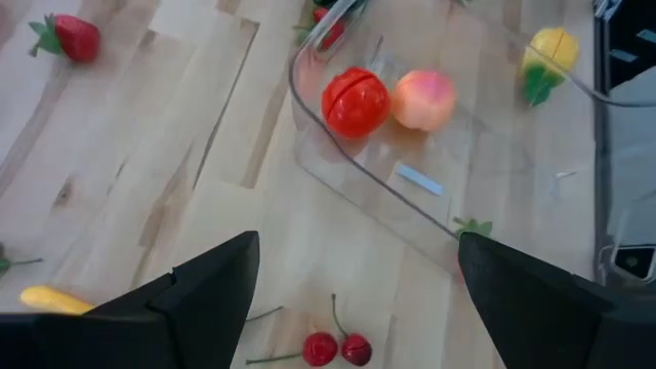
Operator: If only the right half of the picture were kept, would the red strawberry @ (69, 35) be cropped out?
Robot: yes
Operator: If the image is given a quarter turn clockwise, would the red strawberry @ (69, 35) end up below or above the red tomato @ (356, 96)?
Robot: above
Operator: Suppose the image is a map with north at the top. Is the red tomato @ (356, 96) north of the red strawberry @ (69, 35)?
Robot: no
